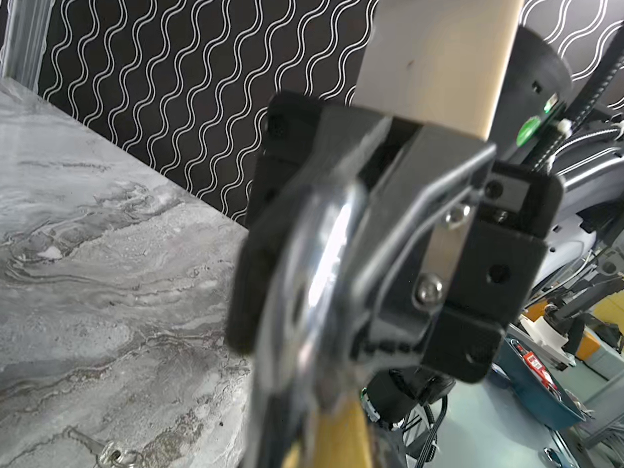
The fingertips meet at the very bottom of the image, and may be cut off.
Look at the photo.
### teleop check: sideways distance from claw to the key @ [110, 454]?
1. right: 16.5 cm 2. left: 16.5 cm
2. left: 16.5 cm

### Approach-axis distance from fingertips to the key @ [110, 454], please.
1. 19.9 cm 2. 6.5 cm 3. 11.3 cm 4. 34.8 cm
3. 11.3 cm

